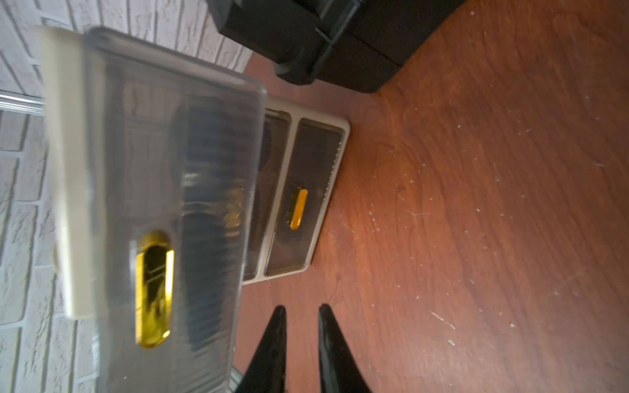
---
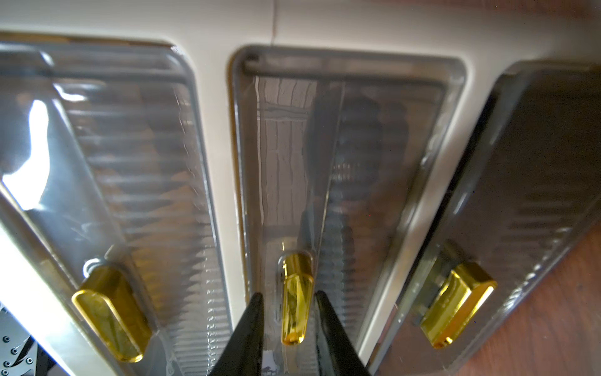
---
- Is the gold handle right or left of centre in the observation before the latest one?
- left
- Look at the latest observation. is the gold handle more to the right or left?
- right
